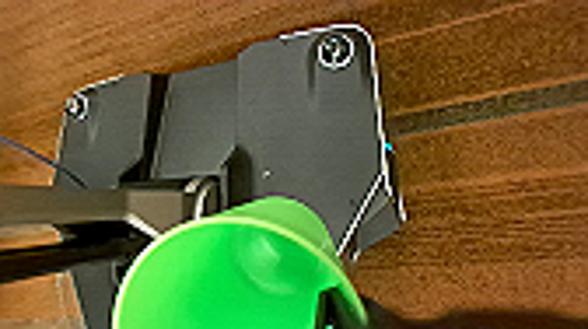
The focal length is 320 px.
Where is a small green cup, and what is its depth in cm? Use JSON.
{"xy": [236, 271], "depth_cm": 17.1}
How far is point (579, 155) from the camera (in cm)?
60.6
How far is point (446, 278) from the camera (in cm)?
65.0
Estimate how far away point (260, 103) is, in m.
0.495
